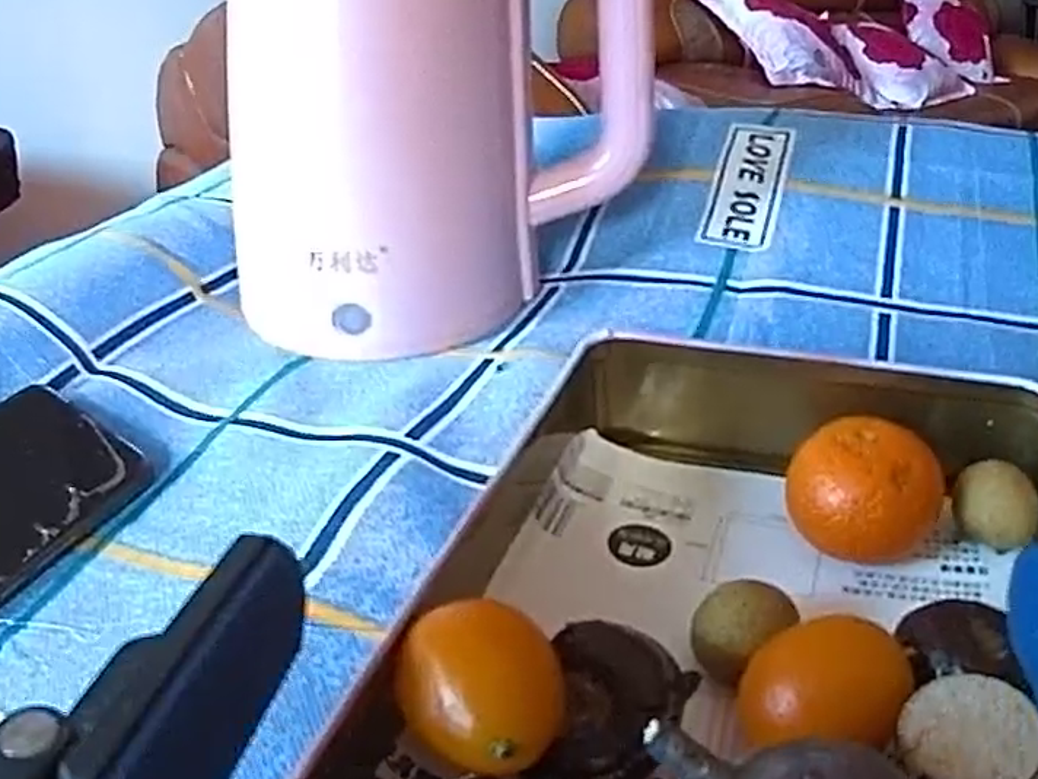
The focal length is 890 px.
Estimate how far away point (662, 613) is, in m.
0.233
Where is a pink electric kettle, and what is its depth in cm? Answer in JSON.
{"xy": [389, 196], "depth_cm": 34.2}
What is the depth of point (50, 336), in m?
0.311
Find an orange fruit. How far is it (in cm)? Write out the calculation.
Pixel: (860, 485)
Endpoints: (864, 416), (864, 562)
Size in the image = 562 − 416 = 146 px
Physical size ≈ 4.3 cm
Depth = focal length × physical size / size in the image = 890 × 4.3 / 146 = 26.2 cm
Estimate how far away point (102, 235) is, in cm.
38.5
